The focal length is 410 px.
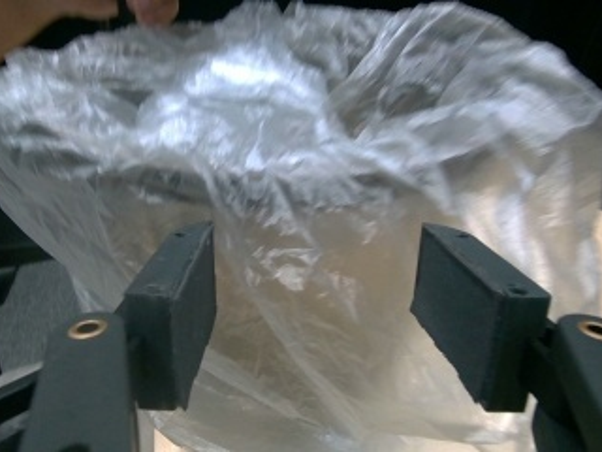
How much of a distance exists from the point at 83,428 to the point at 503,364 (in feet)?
0.220

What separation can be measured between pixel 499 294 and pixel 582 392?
0.74 inches

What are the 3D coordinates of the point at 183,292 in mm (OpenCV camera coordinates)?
(-21, 12, 73)

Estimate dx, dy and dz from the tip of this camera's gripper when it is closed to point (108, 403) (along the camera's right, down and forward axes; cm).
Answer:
(-2.8, 1.6, -6.2)

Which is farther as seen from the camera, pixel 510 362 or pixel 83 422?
pixel 510 362

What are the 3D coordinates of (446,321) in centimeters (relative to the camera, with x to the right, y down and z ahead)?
(3.1, 2.0, 8.9)

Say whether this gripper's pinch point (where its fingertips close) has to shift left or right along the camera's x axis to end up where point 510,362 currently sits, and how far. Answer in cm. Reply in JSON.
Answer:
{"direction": "right", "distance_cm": 3.4}

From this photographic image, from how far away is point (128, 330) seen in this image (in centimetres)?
6.9

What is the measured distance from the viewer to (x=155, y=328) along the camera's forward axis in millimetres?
69

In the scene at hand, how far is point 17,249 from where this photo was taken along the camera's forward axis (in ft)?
1.307

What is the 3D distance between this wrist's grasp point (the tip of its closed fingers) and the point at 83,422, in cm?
7.4

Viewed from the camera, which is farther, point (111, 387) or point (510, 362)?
point (510, 362)

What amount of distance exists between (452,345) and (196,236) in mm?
60

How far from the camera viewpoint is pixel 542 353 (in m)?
0.070

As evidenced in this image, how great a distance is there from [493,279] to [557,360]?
1.6cm

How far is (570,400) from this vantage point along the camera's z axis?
0.196 ft

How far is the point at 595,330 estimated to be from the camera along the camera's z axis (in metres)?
0.069

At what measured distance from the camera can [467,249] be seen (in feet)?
0.291

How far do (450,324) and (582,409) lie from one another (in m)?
0.032

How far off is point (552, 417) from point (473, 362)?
1.5cm

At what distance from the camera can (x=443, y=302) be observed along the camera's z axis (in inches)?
3.55

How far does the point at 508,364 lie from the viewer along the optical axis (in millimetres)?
74

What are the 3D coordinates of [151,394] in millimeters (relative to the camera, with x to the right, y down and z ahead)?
(-27, 30, 71)
